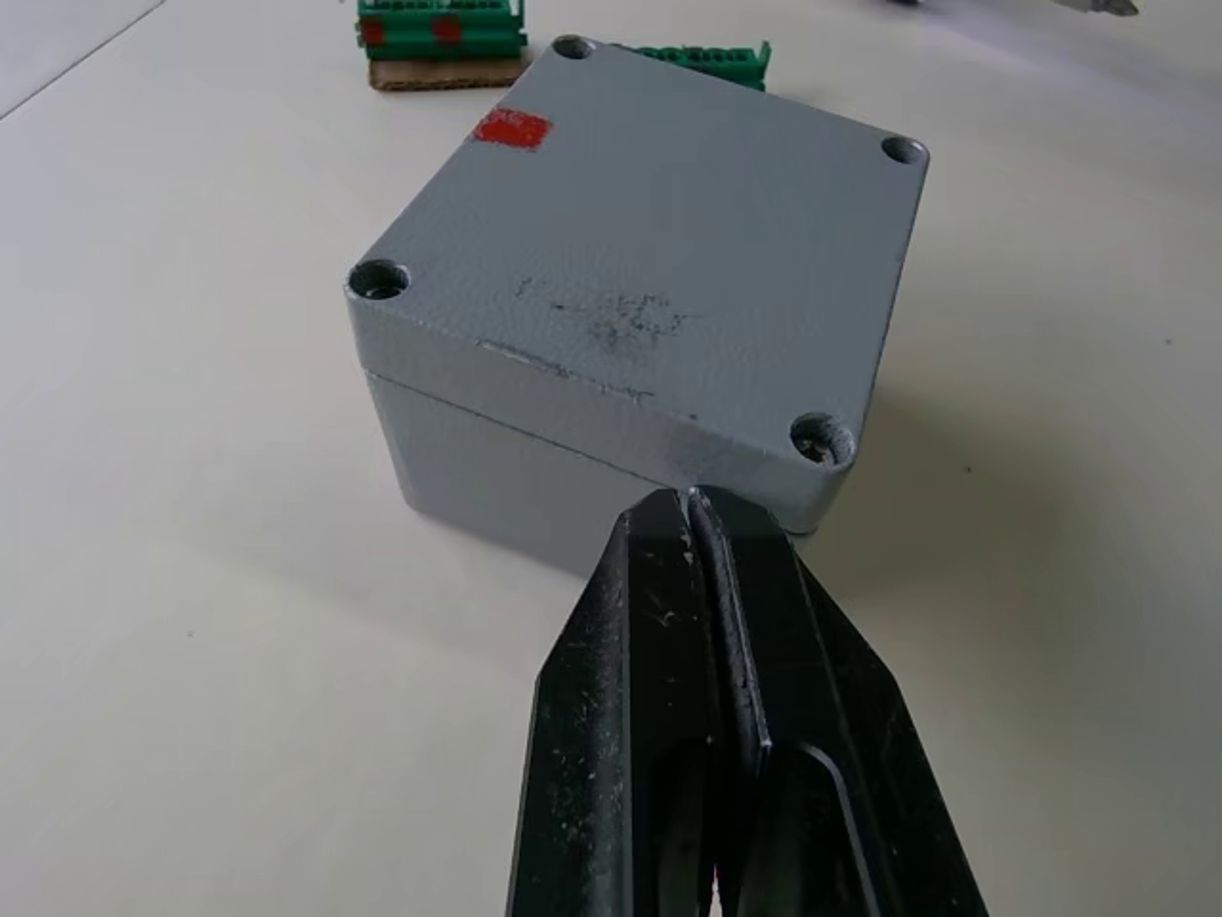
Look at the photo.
(1) Splitting the picture with one vertical line so the green connector and the green terminal block seen at <434, 37> land on different sides, which side gets the green connector: left or right?
Solution: Right.
(2) A hand sweeping in sideways from the left side of the frame would come level with which one first, the green connector or the green terminal block seen at <434, 37>?
Solution: The green terminal block.
